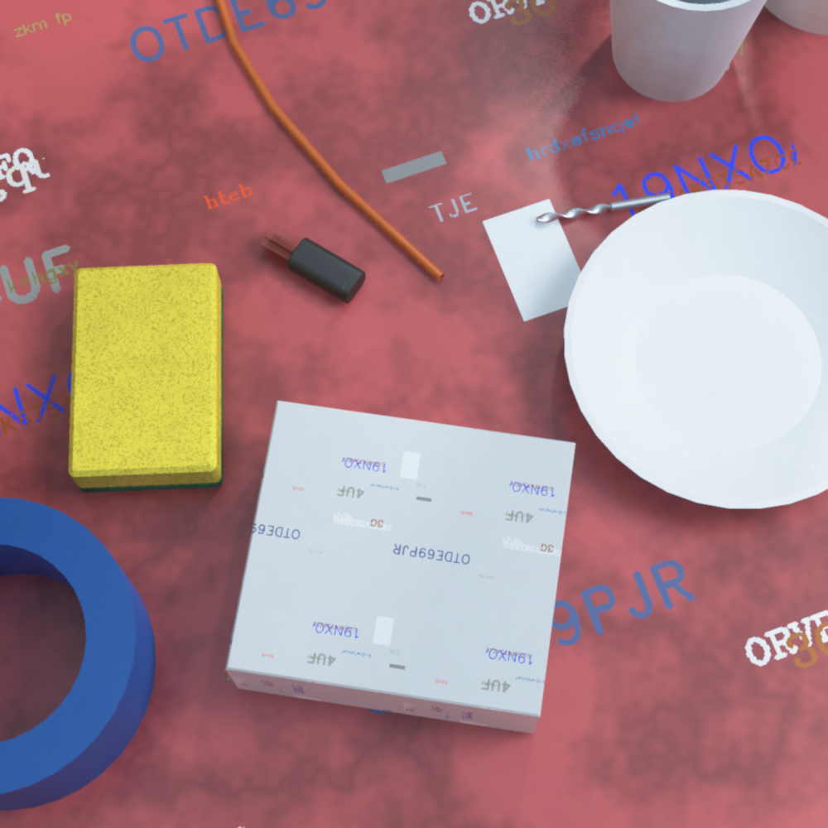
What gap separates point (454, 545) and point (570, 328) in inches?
4.36

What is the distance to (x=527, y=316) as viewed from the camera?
0.718 metres

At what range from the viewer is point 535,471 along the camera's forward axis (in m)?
0.650

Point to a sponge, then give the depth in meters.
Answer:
(146, 378), 0.684 meters

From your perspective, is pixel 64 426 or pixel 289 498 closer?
pixel 289 498

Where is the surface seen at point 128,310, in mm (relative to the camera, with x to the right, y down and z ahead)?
(-118, -43, 694)

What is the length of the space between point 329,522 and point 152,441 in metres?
0.085

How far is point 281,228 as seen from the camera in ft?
2.373

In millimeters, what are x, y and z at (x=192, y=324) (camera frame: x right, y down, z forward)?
(-91, -37, 692)

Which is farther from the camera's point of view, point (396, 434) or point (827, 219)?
point (827, 219)

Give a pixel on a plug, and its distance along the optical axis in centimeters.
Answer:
(314,263), 71.5 centimeters

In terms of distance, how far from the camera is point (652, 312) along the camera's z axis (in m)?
0.714

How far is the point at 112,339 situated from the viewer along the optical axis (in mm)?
690

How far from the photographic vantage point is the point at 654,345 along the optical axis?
70.9 centimetres

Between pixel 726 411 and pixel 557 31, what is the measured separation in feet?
0.644

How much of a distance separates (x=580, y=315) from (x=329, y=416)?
4.58 inches

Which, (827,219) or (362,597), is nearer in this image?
(362,597)

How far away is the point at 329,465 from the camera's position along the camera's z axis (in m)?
0.652

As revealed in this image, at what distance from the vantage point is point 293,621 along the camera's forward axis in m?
0.632
